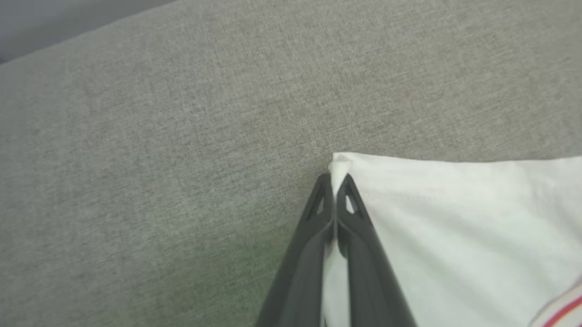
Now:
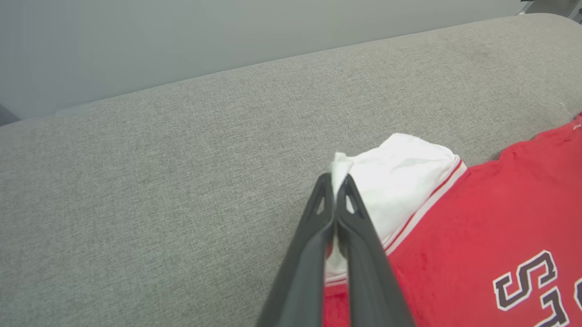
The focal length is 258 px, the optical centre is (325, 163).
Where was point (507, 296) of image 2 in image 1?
out of view
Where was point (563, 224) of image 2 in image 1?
out of view
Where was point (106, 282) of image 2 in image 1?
out of view
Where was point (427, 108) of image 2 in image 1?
out of view
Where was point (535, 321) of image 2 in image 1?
out of view
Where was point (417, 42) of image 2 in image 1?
out of view
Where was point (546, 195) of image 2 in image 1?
out of view
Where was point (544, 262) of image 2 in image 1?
out of view
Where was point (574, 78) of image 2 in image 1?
out of view
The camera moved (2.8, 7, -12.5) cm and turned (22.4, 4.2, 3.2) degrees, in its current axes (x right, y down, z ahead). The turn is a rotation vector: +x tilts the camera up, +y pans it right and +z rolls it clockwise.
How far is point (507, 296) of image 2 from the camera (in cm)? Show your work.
In image 1: out of view, so can't triangulate
Depth: about 17.1 cm
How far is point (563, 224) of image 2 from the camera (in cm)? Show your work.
In image 1: out of view, so can't triangulate
Depth: about 20.1 cm
